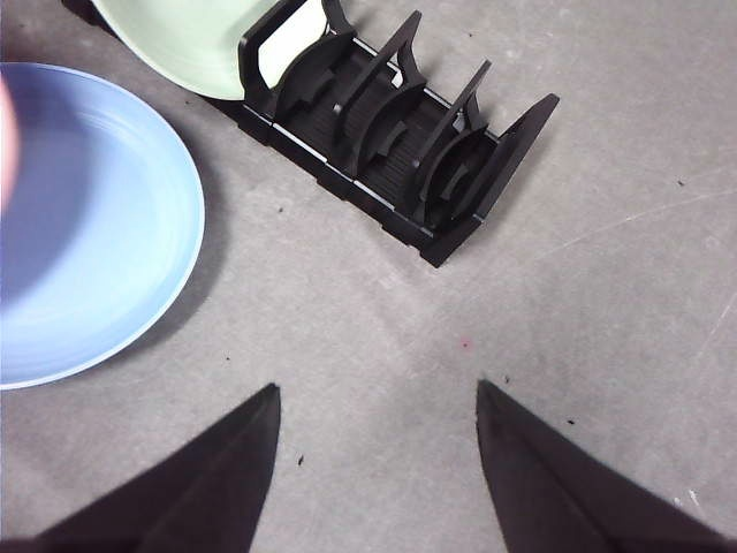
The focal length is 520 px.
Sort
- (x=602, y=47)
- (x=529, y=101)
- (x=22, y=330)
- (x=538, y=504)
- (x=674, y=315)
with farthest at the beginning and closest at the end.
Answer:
(x=602, y=47) > (x=529, y=101) > (x=674, y=315) > (x=22, y=330) > (x=538, y=504)

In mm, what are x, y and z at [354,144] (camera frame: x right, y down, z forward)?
(-16, -90, 360)

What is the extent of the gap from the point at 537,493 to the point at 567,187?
38.0 centimetres

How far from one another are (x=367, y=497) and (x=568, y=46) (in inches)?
16.56

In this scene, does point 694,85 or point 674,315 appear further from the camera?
point 694,85

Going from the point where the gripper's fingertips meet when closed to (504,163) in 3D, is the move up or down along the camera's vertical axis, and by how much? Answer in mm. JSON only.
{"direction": "up", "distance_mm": 100}

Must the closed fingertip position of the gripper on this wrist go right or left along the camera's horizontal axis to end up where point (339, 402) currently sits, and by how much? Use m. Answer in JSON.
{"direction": "left", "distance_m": 0.025}

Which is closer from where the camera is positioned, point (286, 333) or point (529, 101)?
point (286, 333)

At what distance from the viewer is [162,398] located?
30.4 cm

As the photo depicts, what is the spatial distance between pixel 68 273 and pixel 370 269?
0.606 feet

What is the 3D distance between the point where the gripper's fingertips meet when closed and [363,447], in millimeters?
214

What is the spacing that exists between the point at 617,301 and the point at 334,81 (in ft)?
0.90

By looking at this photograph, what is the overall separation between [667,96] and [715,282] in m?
0.18

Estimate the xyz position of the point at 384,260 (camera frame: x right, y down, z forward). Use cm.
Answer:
(0.4, -1.0, 36.6)

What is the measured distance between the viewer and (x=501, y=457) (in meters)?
0.10

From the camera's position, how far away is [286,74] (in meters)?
0.35

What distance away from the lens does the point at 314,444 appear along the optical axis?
0.32 meters

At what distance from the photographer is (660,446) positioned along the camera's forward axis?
1.217ft

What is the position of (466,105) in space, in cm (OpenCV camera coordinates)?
(6.5, -12.3, 37.6)

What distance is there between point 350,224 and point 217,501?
293 millimetres

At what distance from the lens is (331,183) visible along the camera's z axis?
1.198 feet

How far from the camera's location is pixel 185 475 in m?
0.08

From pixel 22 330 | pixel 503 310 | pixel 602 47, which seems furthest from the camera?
pixel 602 47

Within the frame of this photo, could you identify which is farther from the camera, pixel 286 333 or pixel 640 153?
pixel 640 153

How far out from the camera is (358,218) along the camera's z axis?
37.2 cm

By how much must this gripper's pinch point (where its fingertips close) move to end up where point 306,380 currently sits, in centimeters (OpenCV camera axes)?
(-4.6, 3.7, 20.4)

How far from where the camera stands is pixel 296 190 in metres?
0.37
